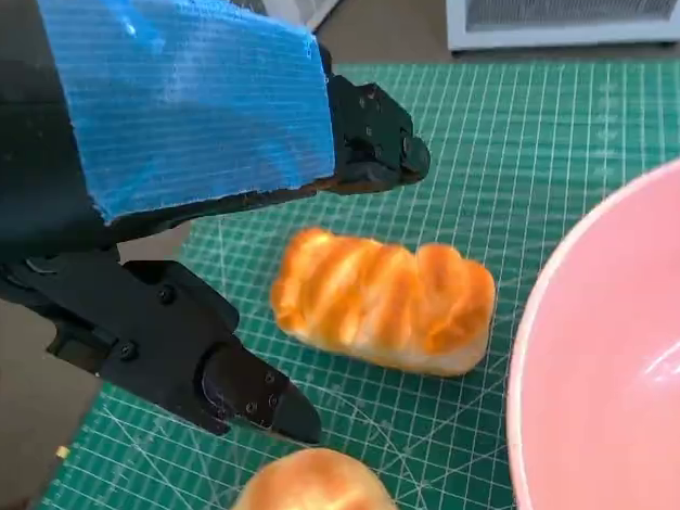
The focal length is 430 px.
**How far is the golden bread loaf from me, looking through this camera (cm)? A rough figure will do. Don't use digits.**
Nineteen centimetres.

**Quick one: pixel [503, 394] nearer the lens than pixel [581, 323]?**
No.

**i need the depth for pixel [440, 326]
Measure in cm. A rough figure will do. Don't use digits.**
Eighteen centimetres.

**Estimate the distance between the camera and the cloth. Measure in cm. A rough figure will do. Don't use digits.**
Not in the image.

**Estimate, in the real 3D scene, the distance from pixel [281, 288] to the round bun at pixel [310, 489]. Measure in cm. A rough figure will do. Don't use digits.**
Nine centimetres.

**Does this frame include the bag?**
No.

